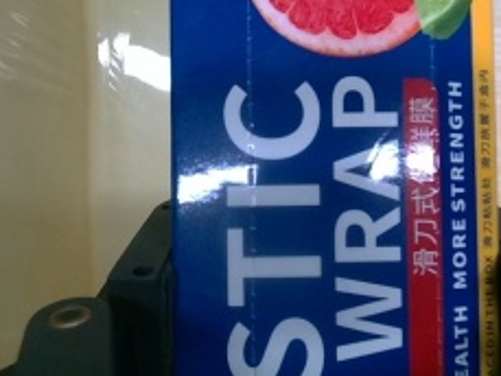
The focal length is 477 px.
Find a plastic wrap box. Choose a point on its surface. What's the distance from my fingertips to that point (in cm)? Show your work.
Where the fingertips would meet: pixel (316, 231), depth ≈ 11.4 cm
Plastic wrap box: pixel (326, 208), depth ≈ 7.8 cm
Forward = object depth - fingertip depth = 7.8 - 11.4 = -3.6 cm
Right of the fingertips ≈ -0.1 cm
Down from the fingertips ≈ -0.6 cm
Distance = sqrt(forward^2 + right^2 + down^2) = sqrt((-3.6)^2 + (-0.1)^2 + (-0.6)^2) = 3.7 cm
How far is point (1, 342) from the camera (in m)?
0.165
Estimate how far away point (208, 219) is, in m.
0.077
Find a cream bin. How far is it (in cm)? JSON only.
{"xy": [18, 156], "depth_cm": 18.4}
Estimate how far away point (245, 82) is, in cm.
7.8
